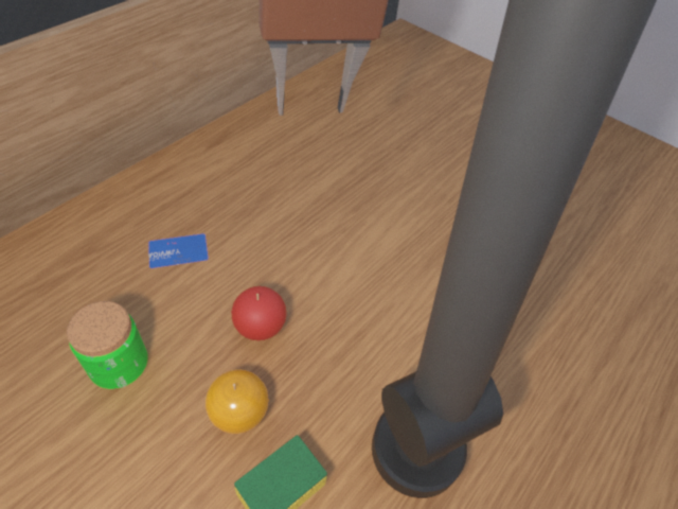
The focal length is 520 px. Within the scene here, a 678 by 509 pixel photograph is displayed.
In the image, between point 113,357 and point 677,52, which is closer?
point 113,357

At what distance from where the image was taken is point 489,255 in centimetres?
33.4

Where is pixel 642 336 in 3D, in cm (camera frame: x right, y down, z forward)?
(44.6, 12.1, 76.7)

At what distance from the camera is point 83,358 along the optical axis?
59.5 centimetres

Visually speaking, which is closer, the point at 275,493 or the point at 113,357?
the point at 275,493

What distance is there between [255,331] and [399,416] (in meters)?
0.24

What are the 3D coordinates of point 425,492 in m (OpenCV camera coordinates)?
(0.096, 0.264, 0.580)

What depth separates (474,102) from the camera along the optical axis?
1115mm

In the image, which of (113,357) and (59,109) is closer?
(113,357)

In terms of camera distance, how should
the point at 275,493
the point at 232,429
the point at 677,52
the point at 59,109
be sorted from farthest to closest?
1. the point at 677,52
2. the point at 59,109
3. the point at 232,429
4. the point at 275,493

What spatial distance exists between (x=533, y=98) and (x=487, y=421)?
1.145 feet

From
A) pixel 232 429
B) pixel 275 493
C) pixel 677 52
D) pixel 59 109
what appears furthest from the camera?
pixel 677 52

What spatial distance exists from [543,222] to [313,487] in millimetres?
402

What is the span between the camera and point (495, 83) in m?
0.28

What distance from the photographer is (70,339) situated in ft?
1.93

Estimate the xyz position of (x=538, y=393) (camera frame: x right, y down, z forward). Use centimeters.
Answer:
(26.7, 18.6, 69.6)

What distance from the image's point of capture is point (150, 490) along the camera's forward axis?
58.6cm

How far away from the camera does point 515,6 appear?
24.7 centimetres

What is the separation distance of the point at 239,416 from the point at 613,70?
49.9cm

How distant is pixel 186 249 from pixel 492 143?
1.996 ft

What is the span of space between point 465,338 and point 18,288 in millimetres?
648

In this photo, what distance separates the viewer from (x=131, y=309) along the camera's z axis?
73.2 cm

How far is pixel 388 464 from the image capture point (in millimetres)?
589
